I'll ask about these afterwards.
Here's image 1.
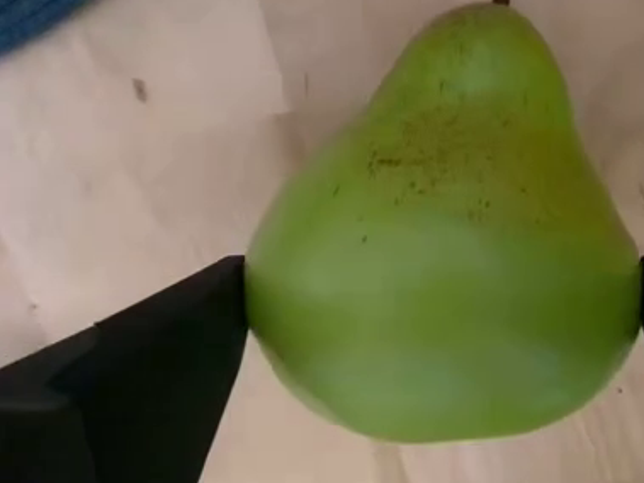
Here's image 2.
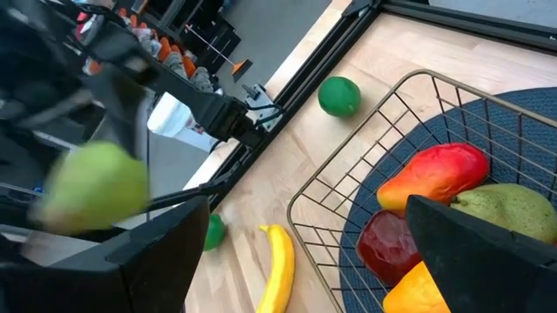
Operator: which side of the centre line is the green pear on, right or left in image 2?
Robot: Right
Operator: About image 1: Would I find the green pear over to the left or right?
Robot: Right
